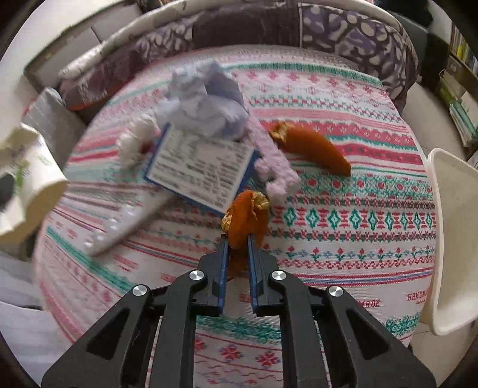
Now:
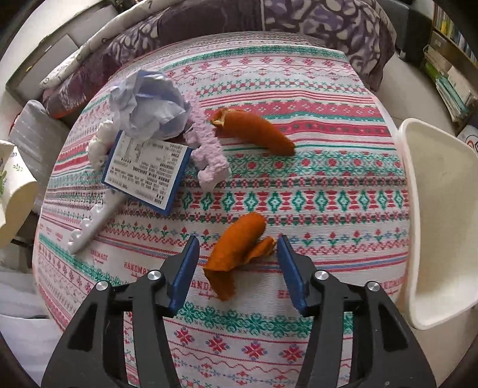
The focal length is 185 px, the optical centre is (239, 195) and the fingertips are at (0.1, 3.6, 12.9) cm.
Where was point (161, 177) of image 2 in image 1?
[223, 178]
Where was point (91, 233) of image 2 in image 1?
[119, 236]
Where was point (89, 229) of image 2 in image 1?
[116, 231]
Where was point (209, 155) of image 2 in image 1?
[276, 167]
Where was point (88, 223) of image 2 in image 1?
[115, 225]
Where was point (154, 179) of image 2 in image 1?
[214, 180]
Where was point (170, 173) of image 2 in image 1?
[234, 175]
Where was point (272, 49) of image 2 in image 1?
[317, 68]
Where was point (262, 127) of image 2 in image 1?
[323, 145]
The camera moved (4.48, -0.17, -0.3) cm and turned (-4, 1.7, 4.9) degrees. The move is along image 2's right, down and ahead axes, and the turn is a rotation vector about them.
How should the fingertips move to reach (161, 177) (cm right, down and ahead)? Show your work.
Match in image 1: (223, 178)
Lens distortion: too large to triangulate
Depth ≈ 13.8 cm
Right of the camera ≈ -6.2 cm
Down from the camera ≈ -1.4 cm
From the fingertips = (right, down, depth) - fingertips = (-6.2, -1.4, 13.8) - (0.1, 3.6, 12.9) = (-6.3, -5.0, 0.9) cm
Would the fingertips close on that exact spot? no
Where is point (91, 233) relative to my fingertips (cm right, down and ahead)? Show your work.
Match in image 1: (119, 236)
Lens distortion: too large to triangulate
Depth ≈ 15.7 cm
Right of the camera ≈ -16.8 cm
Down from the camera ≈ 4.4 cm
From the fingertips = (right, down, depth) - fingertips = (-16.8, 4.4, 15.7) - (0.1, 3.6, 12.9) = (-16.9, 0.8, 2.8) cm
Would the fingertips close on that exact spot? no
